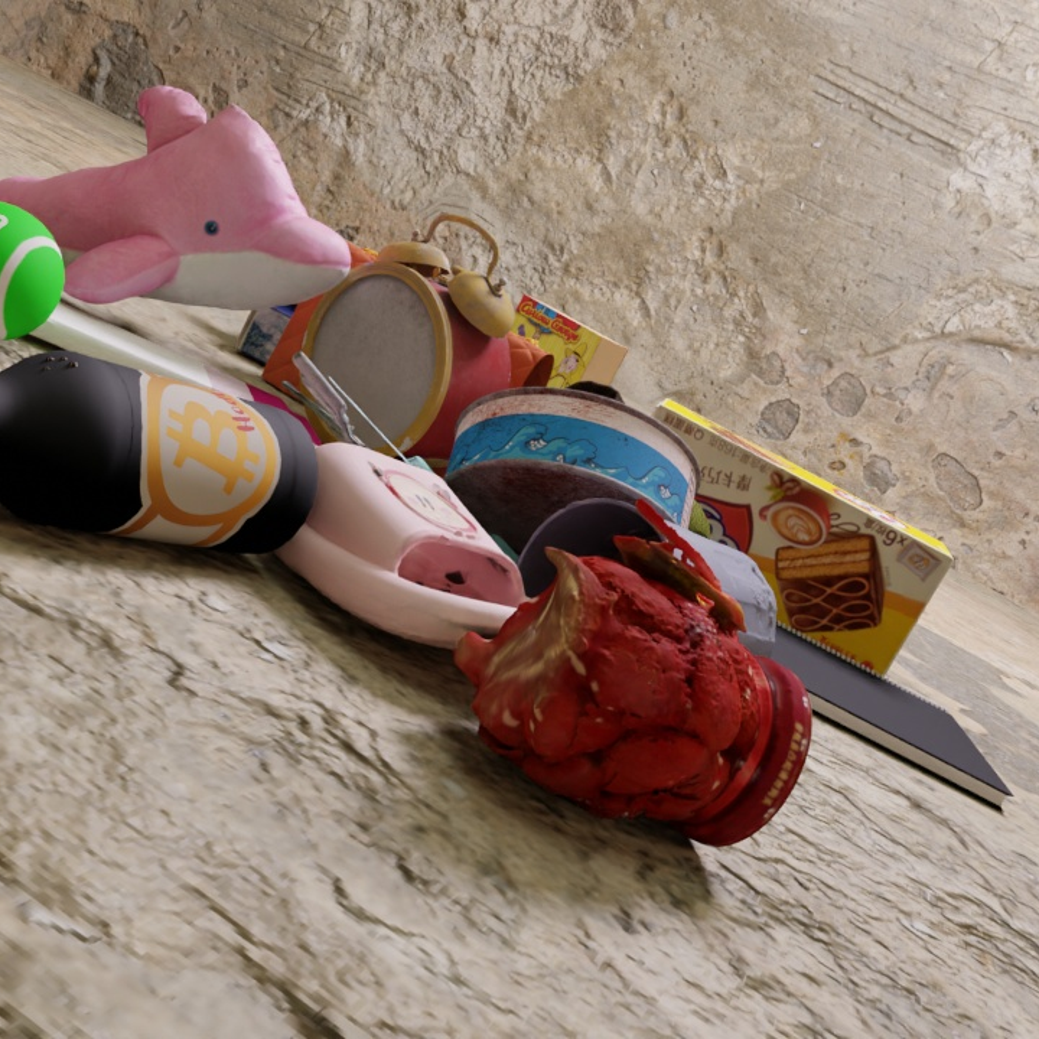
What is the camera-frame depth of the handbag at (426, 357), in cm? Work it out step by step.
Opposite edges: (339, 283), (544, 385)
Actual size across the view ~ 15.2 cm
Size in the image = sqrt((544 - 339)**2 + (385 - 283)**2) = 229 px
Focal length ~ 1320 px
Distance = focal length * actual size / size in the image = 1320 * 15.2 / 229 = 87.6 cm
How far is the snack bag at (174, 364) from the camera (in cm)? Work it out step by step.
Opposite edges: (54, 311), (288, 412)
Actual size across the view ~ 14.0 cm
Size in the image = sqrt((288 - 54)**2 + (412 - 311)**2) = 255 px
Distance = focal length * actual size / size in the image = 1320 * 14.0 / 255 = 72.5 cm
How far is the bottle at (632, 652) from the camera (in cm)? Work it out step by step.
Opposite edges: (540, 549), (787, 796)
Actual size across the view ~ 12.0 cm
Size in the image = sqrt((787 - 540)**2 + (796 - 549)**2) = 349 px
Distance = focal length * actual size / size in the image = 1320 * 12.0 / 349 = 45.4 cm
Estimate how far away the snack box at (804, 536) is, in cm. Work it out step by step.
Opposite edges: (654, 413), (950, 568)
Actual size across the view ~ 23.9 cm
Size in the image = sqrt((950 - 654)**2 + (568 - 413)**2) = 334 px
Distance = focal length * actual size / size in the image = 1320 * 23.9 / 334 = 94.5 cm
